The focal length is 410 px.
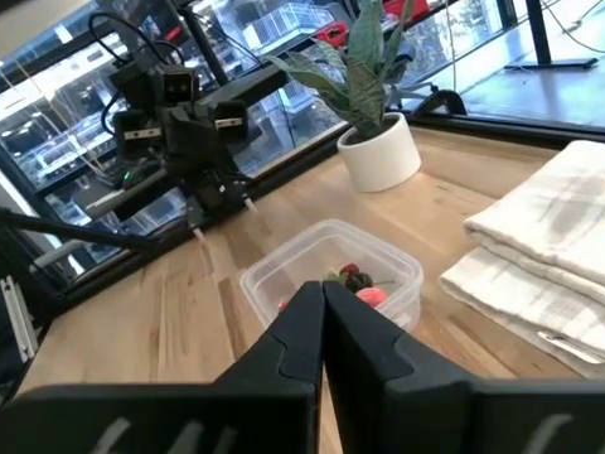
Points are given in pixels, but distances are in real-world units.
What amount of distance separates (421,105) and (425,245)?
1.170 ft

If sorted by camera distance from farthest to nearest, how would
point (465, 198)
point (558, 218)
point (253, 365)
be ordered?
point (465, 198) > point (558, 218) > point (253, 365)

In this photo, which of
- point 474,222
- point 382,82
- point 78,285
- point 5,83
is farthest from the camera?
point 5,83

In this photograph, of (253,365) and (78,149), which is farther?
(78,149)

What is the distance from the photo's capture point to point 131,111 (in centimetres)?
53.1

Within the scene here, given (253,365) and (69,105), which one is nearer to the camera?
(253,365)

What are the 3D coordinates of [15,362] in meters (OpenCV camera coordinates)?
(-0.476, 0.225, 0.650)

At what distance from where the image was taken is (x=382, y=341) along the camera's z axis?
0.235 feet

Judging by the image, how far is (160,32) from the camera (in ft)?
4.243

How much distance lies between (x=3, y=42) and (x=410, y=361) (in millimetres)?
3872

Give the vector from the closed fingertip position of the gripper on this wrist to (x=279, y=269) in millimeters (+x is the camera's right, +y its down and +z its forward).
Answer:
(-29, 23, 297)

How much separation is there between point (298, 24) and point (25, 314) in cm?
306.7

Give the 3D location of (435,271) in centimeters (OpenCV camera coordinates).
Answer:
(12.1, 4.1, 37.9)

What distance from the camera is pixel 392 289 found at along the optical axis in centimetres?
37.6

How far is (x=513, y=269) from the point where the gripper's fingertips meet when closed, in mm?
258

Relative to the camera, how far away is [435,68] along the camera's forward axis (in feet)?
11.399

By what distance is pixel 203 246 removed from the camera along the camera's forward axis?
2.279 feet

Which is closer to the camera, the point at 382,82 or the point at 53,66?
the point at 382,82

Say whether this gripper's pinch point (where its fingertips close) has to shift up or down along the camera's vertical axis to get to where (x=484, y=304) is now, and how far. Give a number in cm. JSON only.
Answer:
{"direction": "down", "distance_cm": 3.8}

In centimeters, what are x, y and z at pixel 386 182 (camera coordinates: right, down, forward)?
(11.3, -6.0, 55.9)

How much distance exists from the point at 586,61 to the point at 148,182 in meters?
3.192

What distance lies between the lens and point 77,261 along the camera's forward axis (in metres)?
0.807

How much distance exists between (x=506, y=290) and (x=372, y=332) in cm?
26.8

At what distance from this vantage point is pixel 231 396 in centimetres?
3.5

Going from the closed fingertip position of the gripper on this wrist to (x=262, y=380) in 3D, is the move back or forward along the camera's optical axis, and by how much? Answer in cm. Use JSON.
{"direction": "back", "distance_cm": 5.1}

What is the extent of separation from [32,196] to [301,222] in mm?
3338

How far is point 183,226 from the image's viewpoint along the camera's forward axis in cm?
76.5
